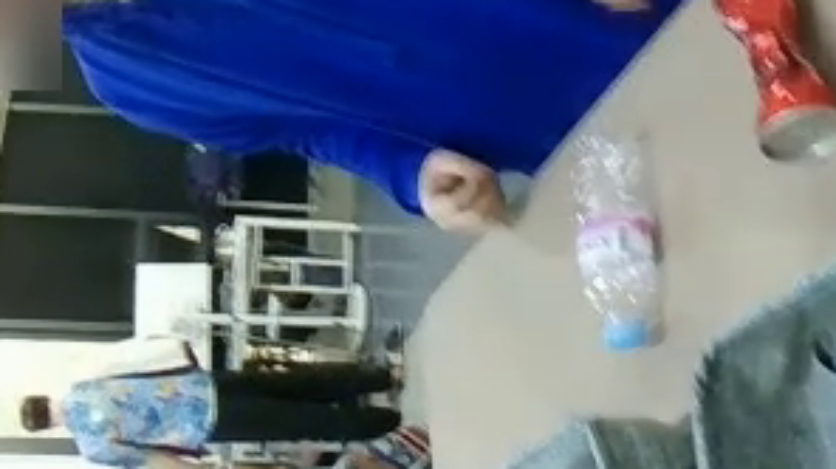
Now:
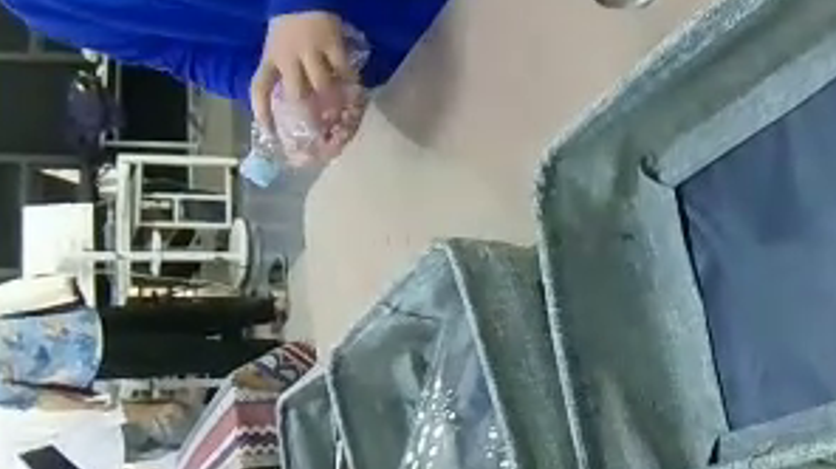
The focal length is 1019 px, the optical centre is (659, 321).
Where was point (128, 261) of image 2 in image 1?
[244, 324]
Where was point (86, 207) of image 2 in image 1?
[202, 267]
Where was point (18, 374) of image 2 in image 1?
[126, 434]
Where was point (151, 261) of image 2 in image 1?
[267, 324]
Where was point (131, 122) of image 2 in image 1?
[250, 183]
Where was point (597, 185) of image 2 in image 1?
[765, 373]
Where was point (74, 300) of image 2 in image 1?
[187, 364]
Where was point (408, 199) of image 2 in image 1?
[538, 330]
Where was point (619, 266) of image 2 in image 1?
out of view
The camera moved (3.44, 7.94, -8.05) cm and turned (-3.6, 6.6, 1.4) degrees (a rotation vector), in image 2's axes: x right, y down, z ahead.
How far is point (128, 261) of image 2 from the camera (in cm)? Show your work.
Same point in image 1: (244, 324)
Lens distortion: too large to triangulate
Depth by eye ≈ 497.4 cm
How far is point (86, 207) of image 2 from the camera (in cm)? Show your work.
Same point in image 1: (202, 267)
Lens distortion: too large to triangulate
Depth by eye ≈ 512.7 cm
